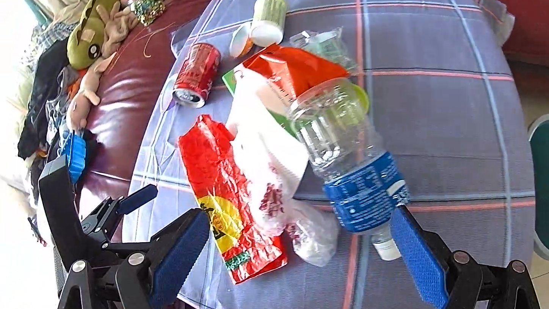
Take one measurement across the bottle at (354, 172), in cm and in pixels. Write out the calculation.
Actual size: about 5.9 cm
Opposite edges: (323, 187), (391, 155)
Size in pixels = sqrt((391 - 323)^2 + (187 - 155)^2) = 75 px
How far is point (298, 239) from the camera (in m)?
0.185
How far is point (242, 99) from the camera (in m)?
0.249
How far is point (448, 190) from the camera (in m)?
0.197
